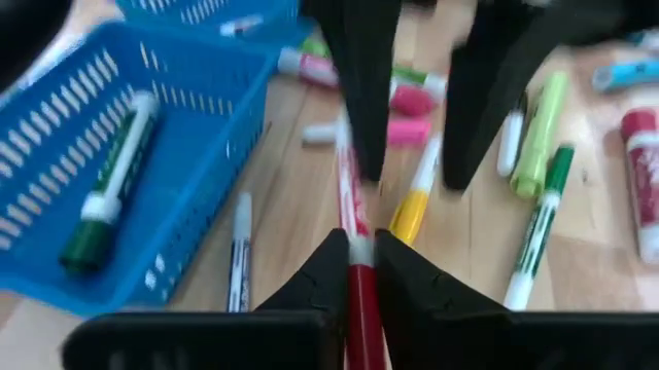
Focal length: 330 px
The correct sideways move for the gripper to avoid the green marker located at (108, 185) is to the right.
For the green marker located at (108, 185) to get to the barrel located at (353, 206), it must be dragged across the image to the right.
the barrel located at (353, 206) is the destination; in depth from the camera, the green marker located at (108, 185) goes closer
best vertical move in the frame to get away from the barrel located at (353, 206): down
